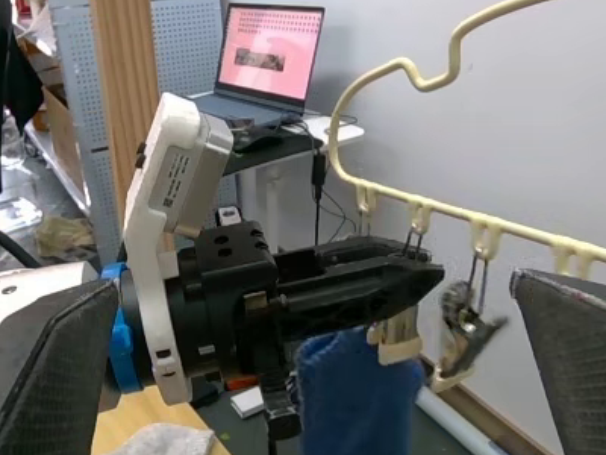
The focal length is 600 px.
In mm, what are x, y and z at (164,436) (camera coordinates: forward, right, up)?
(459, -109, -164)

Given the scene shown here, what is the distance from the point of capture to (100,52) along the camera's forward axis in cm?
47.2

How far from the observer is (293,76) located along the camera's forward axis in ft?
4.595

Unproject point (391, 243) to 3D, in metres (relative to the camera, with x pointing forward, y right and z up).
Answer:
(0.268, 0.039, -0.007)

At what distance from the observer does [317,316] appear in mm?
233

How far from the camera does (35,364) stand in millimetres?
71

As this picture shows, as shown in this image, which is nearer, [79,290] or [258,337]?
[79,290]

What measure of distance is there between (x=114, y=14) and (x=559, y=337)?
1.483 ft

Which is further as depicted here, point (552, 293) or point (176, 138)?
point (176, 138)

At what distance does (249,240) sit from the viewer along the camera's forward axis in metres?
0.239

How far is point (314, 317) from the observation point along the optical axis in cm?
23.3

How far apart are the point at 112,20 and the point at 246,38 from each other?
3.521 feet

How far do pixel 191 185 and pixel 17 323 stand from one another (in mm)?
137

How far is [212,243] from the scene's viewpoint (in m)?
0.239

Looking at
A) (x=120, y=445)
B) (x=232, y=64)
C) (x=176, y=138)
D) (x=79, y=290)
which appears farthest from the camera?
(x=232, y=64)

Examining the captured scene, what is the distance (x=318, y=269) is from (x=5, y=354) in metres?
0.181

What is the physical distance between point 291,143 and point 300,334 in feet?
3.290

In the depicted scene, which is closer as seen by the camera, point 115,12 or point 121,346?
point 121,346

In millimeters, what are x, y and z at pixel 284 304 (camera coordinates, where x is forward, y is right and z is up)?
(228, -7, -29)

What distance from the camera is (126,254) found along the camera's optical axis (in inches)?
8.51

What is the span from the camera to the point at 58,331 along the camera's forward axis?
0.256ft

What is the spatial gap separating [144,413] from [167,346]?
30.7 cm

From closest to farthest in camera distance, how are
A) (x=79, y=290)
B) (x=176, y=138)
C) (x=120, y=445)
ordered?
(x=79, y=290)
(x=176, y=138)
(x=120, y=445)
